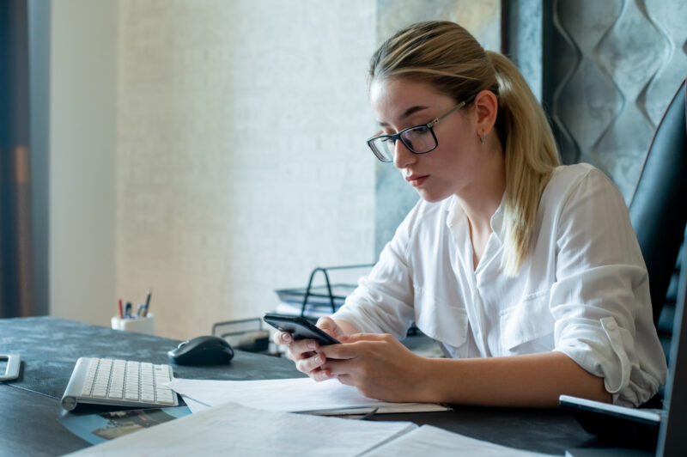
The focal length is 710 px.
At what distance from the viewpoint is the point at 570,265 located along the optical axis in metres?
1.10

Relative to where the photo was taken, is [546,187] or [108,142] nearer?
[546,187]

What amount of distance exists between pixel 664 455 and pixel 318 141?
2172mm

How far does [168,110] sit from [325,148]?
0.90m

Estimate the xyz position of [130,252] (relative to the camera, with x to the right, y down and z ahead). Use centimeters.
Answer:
(-100, 12, 333)

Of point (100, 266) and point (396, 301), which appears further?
point (100, 266)

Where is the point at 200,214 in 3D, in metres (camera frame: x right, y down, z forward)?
(-0.62, -0.06, 3.05)

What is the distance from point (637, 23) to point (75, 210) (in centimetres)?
245

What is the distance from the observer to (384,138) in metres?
1.25

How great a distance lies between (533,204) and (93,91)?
2.54 metres

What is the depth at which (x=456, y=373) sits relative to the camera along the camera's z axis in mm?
964

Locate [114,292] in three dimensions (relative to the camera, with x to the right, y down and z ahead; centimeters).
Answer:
(-109, 30, 336)

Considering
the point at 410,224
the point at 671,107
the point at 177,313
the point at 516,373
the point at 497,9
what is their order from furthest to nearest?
the point at 177,313
the point at 497,9
the point at 410,224
the point at 671,107
the point at 516,373

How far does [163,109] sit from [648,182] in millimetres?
2377

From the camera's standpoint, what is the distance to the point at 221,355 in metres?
1.25

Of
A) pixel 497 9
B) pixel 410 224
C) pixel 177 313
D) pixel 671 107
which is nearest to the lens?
pixel 671 107

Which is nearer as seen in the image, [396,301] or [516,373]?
[516,373]

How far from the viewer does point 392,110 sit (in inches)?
47.6

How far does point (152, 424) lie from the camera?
86cm

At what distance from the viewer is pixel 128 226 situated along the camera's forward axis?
3.32 meters

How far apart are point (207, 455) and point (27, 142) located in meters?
2.54

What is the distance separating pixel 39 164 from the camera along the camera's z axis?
9.96 feet

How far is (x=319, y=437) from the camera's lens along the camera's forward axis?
0.77 m
